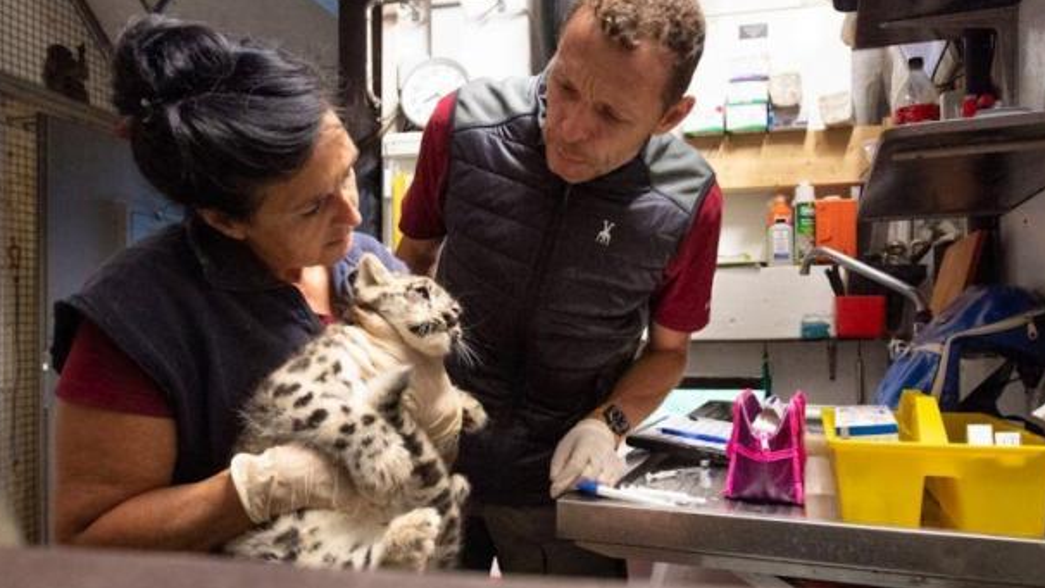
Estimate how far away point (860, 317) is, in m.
2.455
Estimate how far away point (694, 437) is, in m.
1.336
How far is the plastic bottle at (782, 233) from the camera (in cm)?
258.8
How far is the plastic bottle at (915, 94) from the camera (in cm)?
225.0
